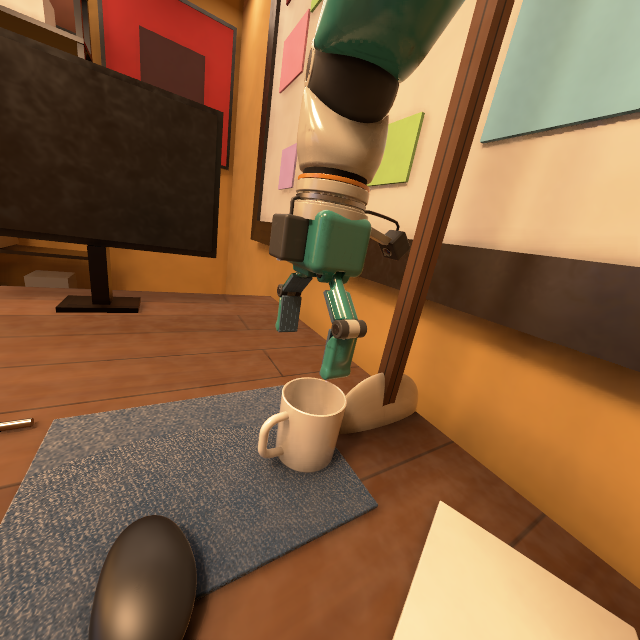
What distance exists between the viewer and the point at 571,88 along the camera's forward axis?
0.408 metres

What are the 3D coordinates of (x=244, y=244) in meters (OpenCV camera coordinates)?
(-0.635, -0.635, 2.198)

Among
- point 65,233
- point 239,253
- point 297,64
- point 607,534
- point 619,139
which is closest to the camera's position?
point 619,139

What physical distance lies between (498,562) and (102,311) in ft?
3.200

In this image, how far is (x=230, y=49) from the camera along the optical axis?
2174 mm

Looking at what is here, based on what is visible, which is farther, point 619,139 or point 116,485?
point 619,139

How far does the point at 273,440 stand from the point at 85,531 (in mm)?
212

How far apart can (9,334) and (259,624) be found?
735 millimetres

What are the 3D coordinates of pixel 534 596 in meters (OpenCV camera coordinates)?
(0.212, 0.273, 0.258)

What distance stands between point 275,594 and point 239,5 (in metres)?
3.457

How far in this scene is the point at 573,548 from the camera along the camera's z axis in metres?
0.320

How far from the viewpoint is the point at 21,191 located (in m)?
0.615

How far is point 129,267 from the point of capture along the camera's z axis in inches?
93.54

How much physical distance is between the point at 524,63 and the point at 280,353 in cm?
74.9

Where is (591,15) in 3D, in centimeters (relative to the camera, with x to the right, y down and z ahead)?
(40.3, -45.3, 38.9)

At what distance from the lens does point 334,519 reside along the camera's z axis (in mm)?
299

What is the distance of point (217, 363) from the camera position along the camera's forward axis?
1.933 feet

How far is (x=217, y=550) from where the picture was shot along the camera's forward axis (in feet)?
0.826

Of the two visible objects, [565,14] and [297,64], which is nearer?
[565,14]

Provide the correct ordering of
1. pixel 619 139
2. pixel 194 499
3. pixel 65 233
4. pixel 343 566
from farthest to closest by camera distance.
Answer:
pixel 65 233
pixel 619 139
pixel 194 499
pixel 343 566

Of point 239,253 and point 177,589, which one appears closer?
point 177,589

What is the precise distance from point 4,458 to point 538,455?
804mm

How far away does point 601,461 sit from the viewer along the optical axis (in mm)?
418
